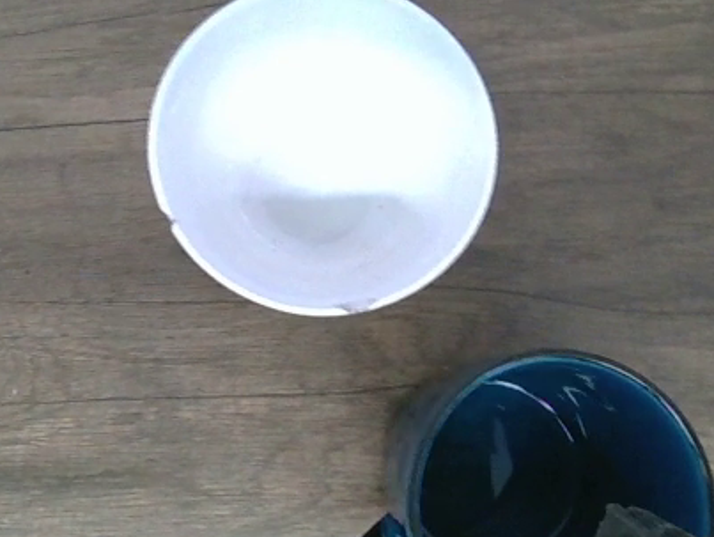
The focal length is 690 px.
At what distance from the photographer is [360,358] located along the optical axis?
0.943ft

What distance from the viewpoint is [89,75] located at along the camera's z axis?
11.59 inches

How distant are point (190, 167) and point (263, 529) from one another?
0.146 metres

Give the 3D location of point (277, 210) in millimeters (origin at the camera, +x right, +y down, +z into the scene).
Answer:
(-33, -24, 286)

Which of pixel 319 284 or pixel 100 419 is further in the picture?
pixel 100 419

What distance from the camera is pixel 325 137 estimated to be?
11.48 inches

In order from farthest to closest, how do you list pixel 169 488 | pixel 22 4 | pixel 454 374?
pixel 22 4, pixel 169 488, pixel 454 374

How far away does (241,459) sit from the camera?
10.86 inches

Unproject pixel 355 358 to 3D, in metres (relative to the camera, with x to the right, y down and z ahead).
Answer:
(-0.001, 0.038, 0.287)

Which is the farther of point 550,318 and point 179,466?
point 550,318

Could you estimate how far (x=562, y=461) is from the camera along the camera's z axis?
0.280m

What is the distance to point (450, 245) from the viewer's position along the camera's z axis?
0.235m

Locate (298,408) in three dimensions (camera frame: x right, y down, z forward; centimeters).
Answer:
(-2.4, 5.8, 28.2)

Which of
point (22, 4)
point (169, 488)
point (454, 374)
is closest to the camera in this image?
point (454, 374)

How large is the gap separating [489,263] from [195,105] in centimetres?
13.7

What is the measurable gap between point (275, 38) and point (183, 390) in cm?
14.3

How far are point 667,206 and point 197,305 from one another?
204 millimetres

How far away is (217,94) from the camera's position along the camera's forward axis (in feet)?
0.838

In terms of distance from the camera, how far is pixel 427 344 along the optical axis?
0.956 ft

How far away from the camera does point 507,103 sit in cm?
31.1

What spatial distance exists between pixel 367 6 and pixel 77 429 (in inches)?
7.82

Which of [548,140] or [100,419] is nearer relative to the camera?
[100,419]

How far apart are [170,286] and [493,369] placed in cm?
14.2
